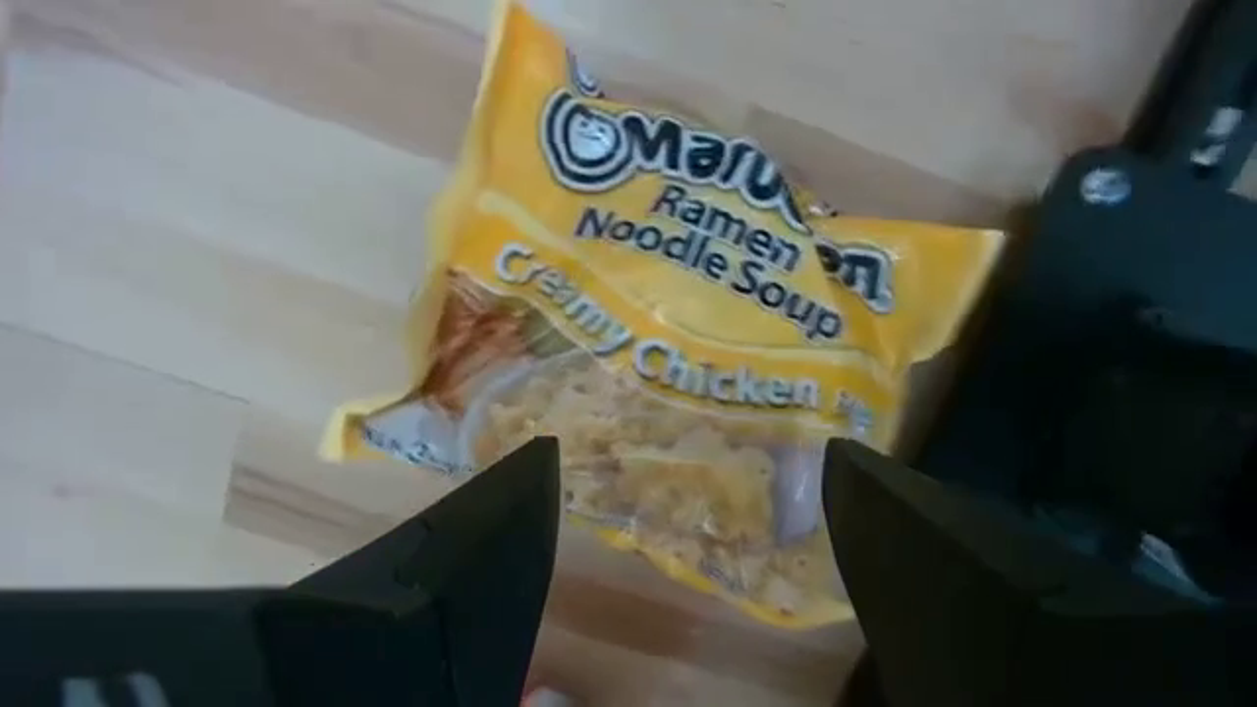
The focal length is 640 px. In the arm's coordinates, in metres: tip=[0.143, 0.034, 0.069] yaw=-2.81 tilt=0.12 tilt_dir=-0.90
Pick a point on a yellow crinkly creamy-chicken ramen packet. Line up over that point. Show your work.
Yellow crinkly creamy-chicken ramen packet: pixel (643, 325)
Going straight down, the gripper lands at: (694, 396)
Gap right in the picture ≈ -0.011 m
Gap up in the picture ≈ 0.017 m
Picture right, in the arm's axes = (cos(yaw), sin(yaw)) = (cos(-2.81), sin(-2.81)) = (-0.946, -0.326)
Picture up, in the arm's axes = (-sin(yaw), cos(yaw)) = (0.326, -0.946)
Move = gap right × picture right + gap up × picture up = -0.011 × (-0.946, -0.326) + 0.017 × (0.326, -0.946) = (0.016, -0.012) m
New position = tip + move = (0.143, 0.034) + (0.016, -0.012) = (0.159, 0.022) m
Distance to move = √(0.016² + (-0.012)²) = 0.02000 m
Already lined up (within 0.02 m)? 0.02000 ≥ 0.02, so no
